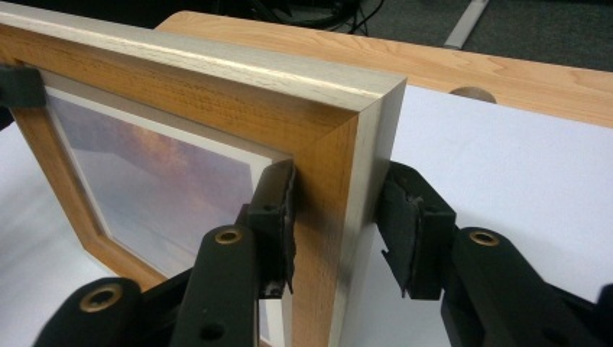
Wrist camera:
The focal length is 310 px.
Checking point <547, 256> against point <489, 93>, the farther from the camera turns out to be point <489, 93>.
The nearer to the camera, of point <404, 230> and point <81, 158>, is point <404, 230>.
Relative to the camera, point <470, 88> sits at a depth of 34 cm.
